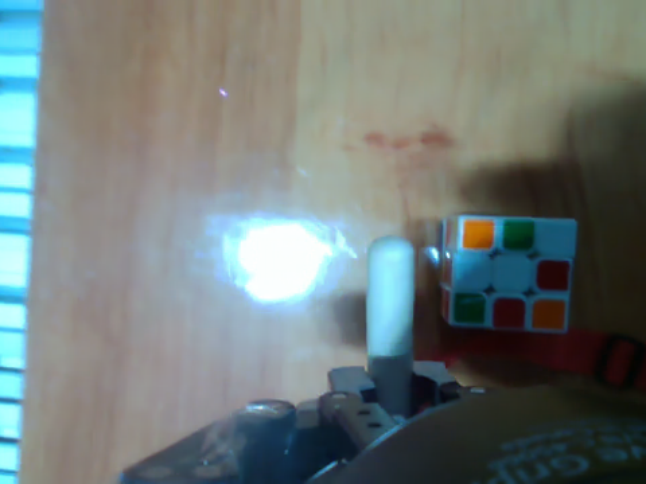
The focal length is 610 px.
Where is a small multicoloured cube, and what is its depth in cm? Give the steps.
Location: (508, 254)
Edges: (505, 329), (509, 219)
Span in the image = √((509 − 505)² + (329 − 219)²) = 110 px
True span ≈ 5.3 cm
Depth = focal length × true span ÷ span in the image = 610 × 5.3 ÷ 110 = 29.4 cm
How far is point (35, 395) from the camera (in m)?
0.386
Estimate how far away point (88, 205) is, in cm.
38.1
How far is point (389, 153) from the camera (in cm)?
35.7
